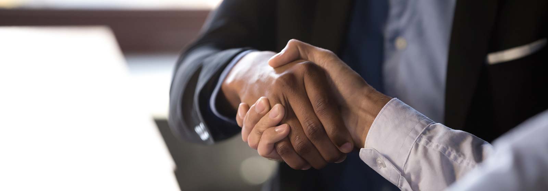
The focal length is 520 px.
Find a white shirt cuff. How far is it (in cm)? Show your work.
Pixel: (392, 140)
Opposite edges: (380, 174), (407, 104)
Apparent span = sqrt((407 - 380)^2 + (174 - 104)^2) = 75 px
True span ≈ 8.0 cm
Depth = focal length * true span / apparent span = 520 * 8.0 / 75 = 55.5 cm
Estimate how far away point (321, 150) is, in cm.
59.3
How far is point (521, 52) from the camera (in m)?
0.718
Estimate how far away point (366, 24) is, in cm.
81.1
